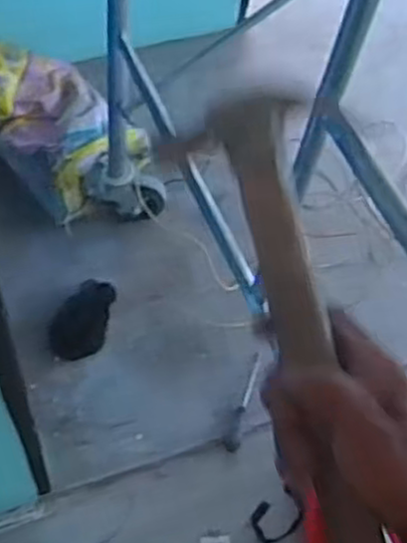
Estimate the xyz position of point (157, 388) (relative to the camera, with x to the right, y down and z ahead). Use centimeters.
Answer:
(-9.7, 24.4, 158.2)

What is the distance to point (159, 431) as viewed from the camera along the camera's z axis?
1.53 m

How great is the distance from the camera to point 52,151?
1701 millimetres

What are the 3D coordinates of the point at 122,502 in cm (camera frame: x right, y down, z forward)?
(-15.8, 44.9, 146.8)

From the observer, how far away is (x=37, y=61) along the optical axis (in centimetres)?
178.5

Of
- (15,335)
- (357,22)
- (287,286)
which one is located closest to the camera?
(287,286)

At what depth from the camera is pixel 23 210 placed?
5.758ft

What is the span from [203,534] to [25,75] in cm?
110.3

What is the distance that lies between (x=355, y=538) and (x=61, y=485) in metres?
1.14

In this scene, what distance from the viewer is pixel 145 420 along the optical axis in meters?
1.55

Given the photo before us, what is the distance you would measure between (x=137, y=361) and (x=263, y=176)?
1.23 meters

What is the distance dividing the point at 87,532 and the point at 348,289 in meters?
0.79

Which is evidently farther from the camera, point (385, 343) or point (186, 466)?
point (385, 343)

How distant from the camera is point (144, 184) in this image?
168.0 cm

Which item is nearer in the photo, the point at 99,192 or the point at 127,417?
the point at 127,417

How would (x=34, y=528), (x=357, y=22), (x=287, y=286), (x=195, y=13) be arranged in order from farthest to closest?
(x=195, y=13) > (x=34, y=528) > (x=357, y=22) > (x=287, y=286)

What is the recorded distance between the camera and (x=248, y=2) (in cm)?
215.9

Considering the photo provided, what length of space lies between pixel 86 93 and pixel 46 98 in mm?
97

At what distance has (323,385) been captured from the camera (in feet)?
1.29

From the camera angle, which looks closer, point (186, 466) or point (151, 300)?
point (186, 466)

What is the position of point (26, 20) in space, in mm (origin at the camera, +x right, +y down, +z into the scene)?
(-427, -605, 1778)

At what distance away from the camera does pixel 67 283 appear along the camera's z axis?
168.2 centimetres

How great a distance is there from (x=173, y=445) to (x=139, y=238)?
49.1 cm
